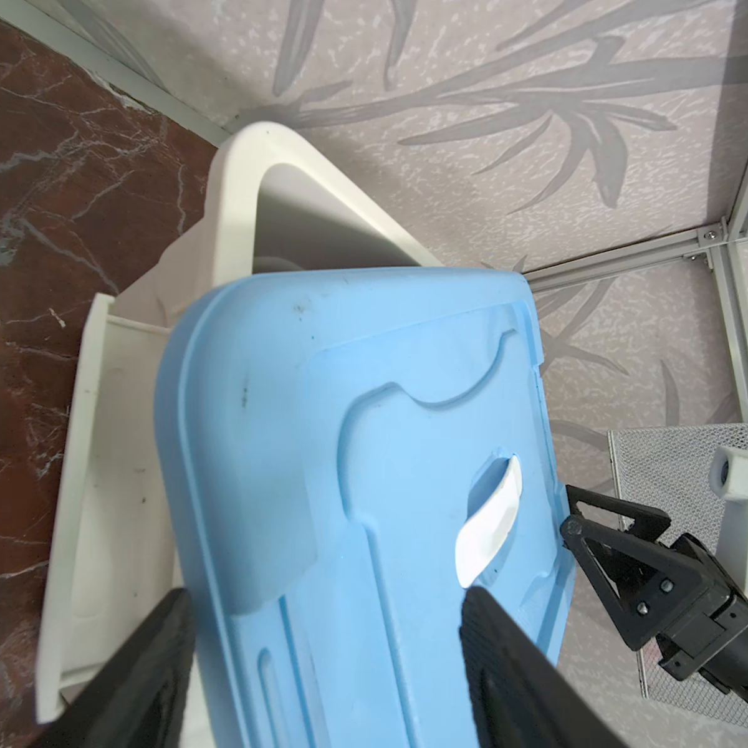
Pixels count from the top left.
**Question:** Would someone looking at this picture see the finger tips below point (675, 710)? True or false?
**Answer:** false

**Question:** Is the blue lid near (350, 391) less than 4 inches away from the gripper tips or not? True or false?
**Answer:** true

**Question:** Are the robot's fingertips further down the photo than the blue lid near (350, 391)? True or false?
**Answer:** true

